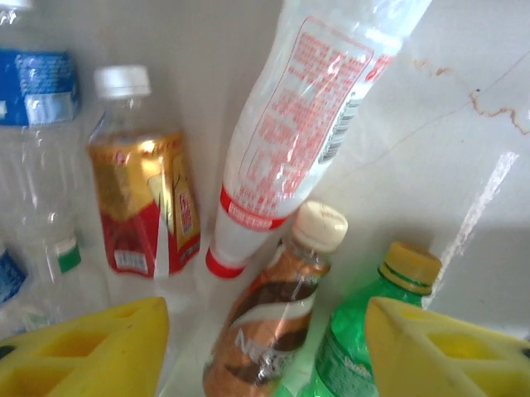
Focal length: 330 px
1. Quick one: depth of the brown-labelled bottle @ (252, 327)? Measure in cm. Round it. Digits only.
20
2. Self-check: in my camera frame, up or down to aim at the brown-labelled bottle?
down
